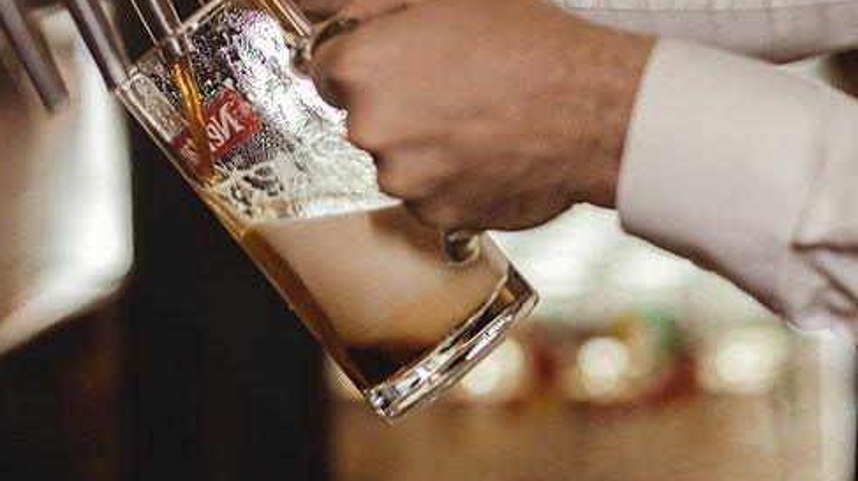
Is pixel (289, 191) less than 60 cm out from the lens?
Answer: No
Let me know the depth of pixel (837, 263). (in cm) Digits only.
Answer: 95.9
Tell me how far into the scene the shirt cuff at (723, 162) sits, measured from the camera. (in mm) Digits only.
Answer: 958
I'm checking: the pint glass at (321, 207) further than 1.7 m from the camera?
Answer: No
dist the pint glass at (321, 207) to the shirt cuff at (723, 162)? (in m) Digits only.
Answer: 0.149
